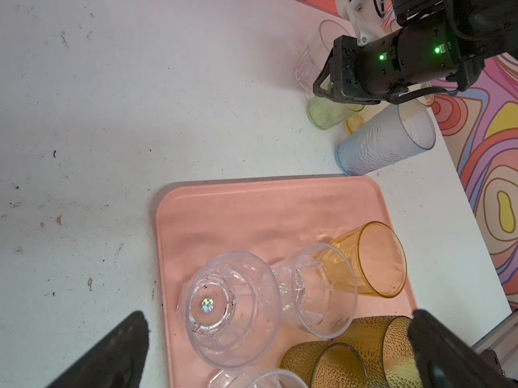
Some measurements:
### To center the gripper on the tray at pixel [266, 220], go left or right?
Left

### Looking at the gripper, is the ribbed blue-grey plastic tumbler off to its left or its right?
Right

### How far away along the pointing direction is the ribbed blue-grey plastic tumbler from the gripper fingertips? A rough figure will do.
About 289 millimetres

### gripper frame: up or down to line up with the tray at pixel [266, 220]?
Down

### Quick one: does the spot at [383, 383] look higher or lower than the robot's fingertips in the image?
Lower

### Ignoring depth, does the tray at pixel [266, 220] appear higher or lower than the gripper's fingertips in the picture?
Higher

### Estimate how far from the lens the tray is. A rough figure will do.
About 363 millimetres

